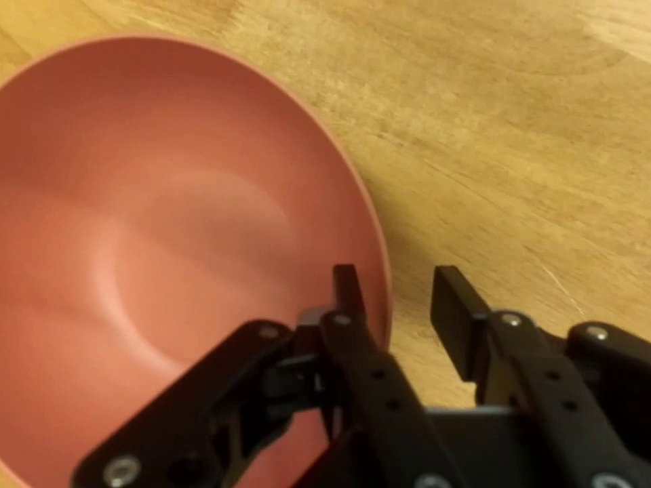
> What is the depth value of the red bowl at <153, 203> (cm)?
22.9 cm
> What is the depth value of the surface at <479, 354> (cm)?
13.4 cm
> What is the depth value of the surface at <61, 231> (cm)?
21.5 cm
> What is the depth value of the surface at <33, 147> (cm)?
18.9 cm
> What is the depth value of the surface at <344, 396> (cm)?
9.7 cm
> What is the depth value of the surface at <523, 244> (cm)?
24.5 cm
